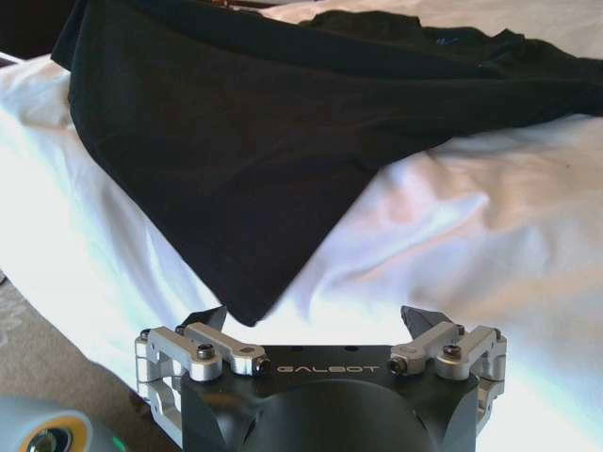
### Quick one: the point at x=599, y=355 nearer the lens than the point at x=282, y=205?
Yep

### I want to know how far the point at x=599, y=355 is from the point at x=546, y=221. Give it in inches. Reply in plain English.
~3.1 inches

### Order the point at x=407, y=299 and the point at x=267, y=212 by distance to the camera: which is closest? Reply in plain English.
The closer one is the point at x=407, y=299.

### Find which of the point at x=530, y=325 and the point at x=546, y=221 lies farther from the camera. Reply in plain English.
Probably the point at x=546, y=221.

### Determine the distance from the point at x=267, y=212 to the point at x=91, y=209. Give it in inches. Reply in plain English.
Somewhere around 6.6 inches.

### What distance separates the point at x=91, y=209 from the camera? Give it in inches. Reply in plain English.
Roughly 12.7 inches from the viewpoint.

